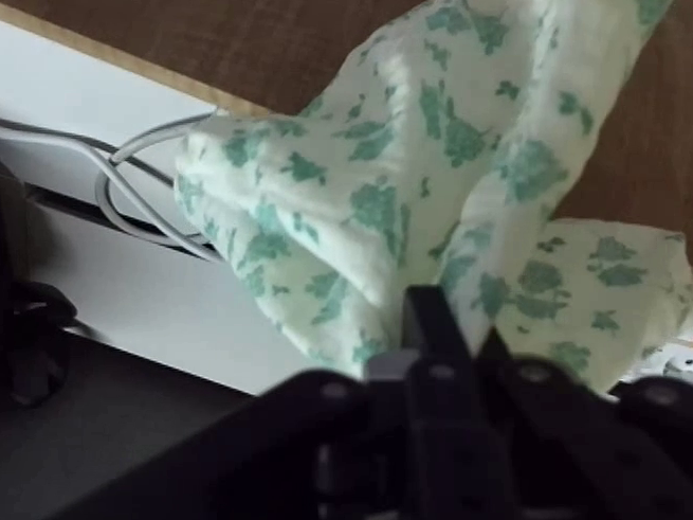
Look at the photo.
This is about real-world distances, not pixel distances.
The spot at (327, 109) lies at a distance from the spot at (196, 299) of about 0.540 m.
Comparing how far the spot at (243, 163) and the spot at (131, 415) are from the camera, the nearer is the spot at (243, 163).
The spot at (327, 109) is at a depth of 0.186 m.
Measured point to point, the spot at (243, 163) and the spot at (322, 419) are 0.083 m apart.
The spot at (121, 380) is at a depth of 0.759 m.
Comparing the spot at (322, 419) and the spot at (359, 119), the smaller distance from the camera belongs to the spot at (322, 419).
